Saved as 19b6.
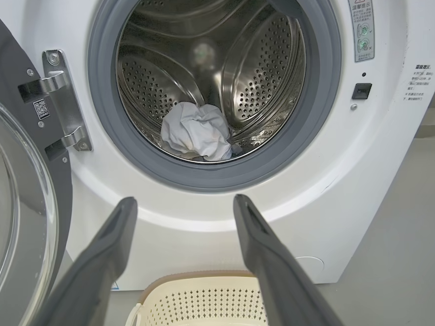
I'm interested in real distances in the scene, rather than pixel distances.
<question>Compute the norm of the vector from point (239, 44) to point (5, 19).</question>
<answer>about 0.45 m</answer>
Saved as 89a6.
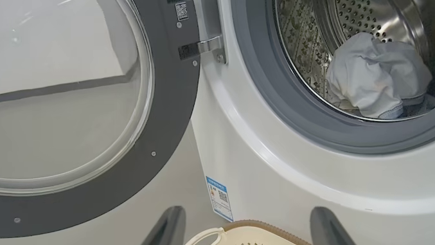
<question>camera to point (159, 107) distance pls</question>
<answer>about 0.46 m</answer>
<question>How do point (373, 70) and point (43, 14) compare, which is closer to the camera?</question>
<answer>point (43, 14)</answer>
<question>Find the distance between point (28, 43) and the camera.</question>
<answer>about 0.36 m</answer>
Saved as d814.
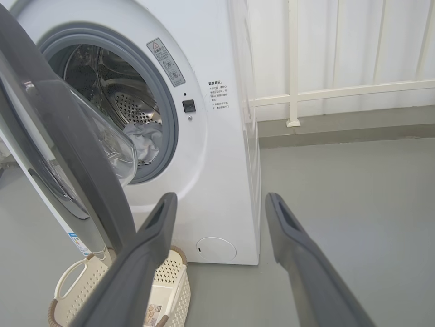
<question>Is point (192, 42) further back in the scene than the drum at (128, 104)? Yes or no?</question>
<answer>no</answer>
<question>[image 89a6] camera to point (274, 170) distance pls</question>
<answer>about 0.48 m</answer>
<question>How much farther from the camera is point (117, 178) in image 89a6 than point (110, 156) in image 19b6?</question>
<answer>0.12 m</answer>
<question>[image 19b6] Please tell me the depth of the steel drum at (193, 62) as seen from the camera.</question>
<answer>about 0.59 m</answer>
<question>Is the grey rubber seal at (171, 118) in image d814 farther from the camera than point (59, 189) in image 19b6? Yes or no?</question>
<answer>yes</answer>
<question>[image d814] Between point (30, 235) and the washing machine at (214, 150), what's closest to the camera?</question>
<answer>the washing machine at (214, 150)</answer>
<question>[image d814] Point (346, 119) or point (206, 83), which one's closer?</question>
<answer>point (206, 83)</answer>
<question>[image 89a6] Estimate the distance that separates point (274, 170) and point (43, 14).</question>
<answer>about 0.36 m</answer>
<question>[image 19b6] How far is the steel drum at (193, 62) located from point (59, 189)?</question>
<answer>about 0.44 m</answer>
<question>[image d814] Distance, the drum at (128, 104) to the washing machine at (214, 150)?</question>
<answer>about 0.46 m</answer>
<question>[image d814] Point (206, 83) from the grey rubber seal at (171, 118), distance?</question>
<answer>about 0.10 m</answer>
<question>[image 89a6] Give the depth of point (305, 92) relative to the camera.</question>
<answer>about 0.47 m</answer>
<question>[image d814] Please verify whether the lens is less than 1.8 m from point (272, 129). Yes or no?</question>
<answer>yes</answer>
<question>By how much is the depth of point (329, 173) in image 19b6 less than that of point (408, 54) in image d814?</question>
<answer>0.57 m</answer>
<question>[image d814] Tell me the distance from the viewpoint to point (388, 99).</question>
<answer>about 1.10 m</answer>
